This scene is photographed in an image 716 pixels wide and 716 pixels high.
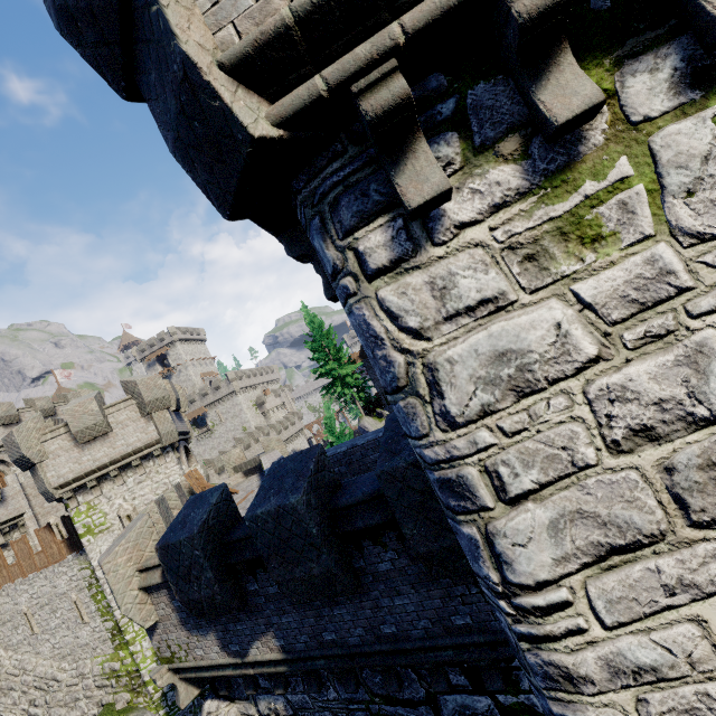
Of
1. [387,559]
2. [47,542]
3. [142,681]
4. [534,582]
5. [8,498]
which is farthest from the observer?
[8,498]

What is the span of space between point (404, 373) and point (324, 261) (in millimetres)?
1135

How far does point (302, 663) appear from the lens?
7.10 m

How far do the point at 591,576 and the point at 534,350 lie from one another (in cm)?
160

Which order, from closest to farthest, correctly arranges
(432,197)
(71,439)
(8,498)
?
(432,197)
(71,439)
(8,498)

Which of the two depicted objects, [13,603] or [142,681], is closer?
[142,681]

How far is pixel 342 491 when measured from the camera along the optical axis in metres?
6.46

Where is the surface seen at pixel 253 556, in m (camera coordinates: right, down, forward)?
(-2.01, 3.82, 6.89)

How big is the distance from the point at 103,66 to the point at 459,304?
3.42 m

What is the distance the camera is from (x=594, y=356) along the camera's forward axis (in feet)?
7.84

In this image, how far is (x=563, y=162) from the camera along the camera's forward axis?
7.78 ft

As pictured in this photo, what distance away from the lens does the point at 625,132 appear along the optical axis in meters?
2.30

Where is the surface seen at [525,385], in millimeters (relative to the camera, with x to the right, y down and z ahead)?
(1157, 190, 2477)

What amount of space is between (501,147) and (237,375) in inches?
2789

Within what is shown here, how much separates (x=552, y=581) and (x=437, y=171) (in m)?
2.92

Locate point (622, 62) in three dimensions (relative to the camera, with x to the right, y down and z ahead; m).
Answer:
(1.69, -1.89, 2.28)

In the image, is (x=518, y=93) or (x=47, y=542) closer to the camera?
(x=518, y=93)

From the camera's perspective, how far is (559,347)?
243 centimetres

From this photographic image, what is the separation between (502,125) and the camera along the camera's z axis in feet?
7.97

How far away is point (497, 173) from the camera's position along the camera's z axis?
2447 millimetres

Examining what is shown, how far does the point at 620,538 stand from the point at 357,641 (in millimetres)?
5760

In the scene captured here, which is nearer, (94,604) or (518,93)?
(518,93)

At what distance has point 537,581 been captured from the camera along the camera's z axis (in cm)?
252
